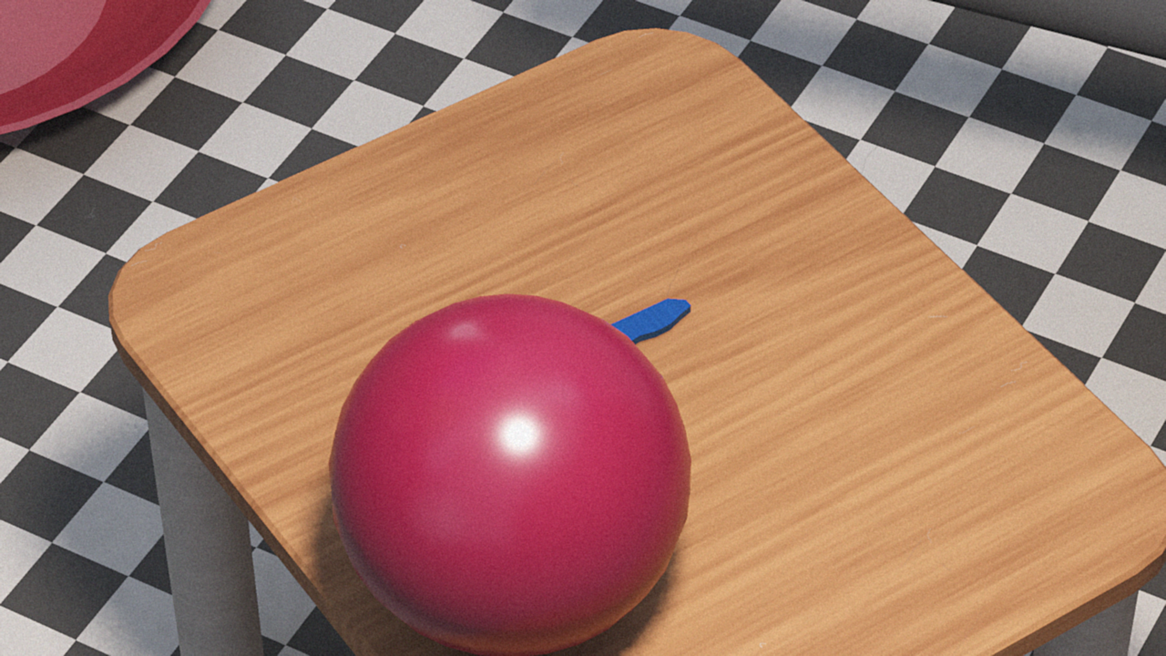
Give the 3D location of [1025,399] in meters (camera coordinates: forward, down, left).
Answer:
(0.688, 0.014, -0.089)

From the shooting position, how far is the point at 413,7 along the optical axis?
0.983 meters

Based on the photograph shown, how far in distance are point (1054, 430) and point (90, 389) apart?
0.296 m

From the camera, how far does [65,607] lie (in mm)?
830

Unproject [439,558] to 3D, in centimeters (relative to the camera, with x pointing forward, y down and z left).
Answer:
(60.2, 4.1, 2.5)

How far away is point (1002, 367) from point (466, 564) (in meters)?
0.145

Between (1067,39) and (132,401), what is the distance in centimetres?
28.8

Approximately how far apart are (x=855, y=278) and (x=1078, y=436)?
61 millimetres

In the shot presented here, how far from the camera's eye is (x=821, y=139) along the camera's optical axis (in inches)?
29.20

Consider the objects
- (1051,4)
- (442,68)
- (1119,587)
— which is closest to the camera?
(1119,587)

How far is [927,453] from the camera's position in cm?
67.8

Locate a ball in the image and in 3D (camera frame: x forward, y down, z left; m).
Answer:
(510, 476), at (0.597, 0.026, 0.013)

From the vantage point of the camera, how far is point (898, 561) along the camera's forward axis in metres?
0.659

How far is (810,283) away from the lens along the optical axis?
0.711 meters

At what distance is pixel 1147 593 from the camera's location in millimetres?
831

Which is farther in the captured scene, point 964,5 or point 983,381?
point 964,5

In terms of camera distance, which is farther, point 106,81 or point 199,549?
point 106,81

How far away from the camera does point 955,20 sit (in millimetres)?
978
